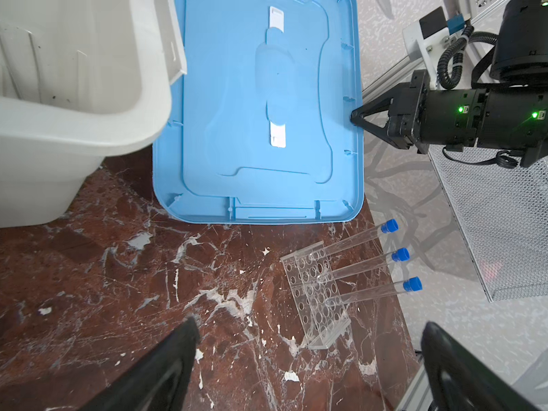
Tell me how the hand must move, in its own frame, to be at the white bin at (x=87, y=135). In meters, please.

0.081 meters to the left, 0.071 meters up, 0.027 meters forward

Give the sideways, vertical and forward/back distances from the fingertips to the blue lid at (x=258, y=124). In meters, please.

0.055 meters to the left, 0.045 meters up, 0.222 meters forward

